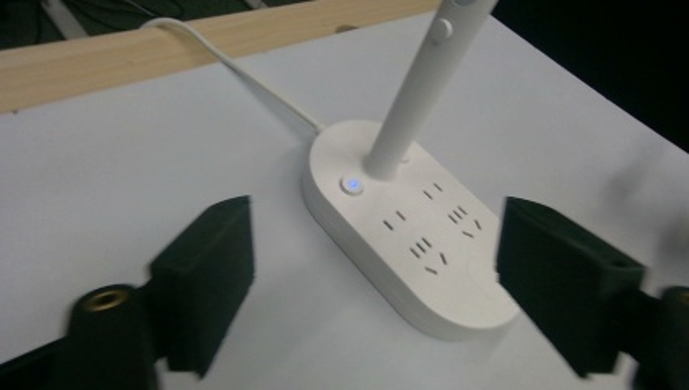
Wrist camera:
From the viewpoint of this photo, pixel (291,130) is 295mm away.
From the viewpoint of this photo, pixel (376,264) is 219mm away.
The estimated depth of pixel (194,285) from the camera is 64mm.
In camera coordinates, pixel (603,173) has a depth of 383mm.
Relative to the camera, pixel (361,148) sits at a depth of 261mm.
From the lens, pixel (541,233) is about 80mm away.
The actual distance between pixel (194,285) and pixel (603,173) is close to 447mm.
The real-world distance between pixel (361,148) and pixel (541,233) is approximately 188mm.
